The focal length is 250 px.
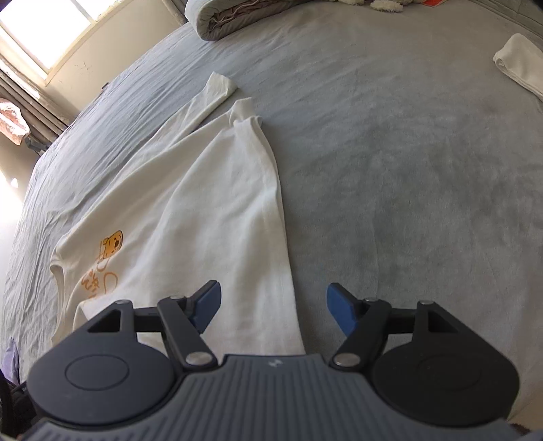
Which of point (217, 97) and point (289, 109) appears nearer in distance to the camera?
point (289, 109)

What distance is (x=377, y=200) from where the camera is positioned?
20.3 cm

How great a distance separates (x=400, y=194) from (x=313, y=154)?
0.099 meters

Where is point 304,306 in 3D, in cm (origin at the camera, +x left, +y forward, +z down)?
(-2.5, 19.0, 6.3)

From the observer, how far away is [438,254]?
0.164m

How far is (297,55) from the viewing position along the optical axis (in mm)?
358

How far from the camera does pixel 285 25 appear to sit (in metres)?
0.438

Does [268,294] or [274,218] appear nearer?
[268,294]

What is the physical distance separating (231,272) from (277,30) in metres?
0.528

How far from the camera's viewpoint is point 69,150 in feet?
2.573

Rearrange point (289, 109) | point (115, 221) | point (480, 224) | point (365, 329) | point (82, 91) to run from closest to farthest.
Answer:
point (365, 329)
point (480, 224)
point (289, 109)
point (115, 221)
point (82, 91)

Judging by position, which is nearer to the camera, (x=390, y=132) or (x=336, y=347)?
(x=336, y=347)

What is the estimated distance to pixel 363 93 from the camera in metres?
0.267

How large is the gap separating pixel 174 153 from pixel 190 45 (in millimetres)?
606

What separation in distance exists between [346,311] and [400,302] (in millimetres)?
94

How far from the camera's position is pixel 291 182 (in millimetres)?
246

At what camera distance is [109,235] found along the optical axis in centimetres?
34.3

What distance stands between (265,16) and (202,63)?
0.820 ft

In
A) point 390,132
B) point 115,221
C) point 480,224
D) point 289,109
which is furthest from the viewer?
point 115,221

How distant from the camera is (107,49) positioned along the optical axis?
4.909 feet

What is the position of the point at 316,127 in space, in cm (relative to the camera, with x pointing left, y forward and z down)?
(-4.9, 26.7, -11.0)

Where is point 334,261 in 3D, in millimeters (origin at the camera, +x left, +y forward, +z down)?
(-49, 196, 28)

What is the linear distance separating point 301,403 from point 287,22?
646 mm
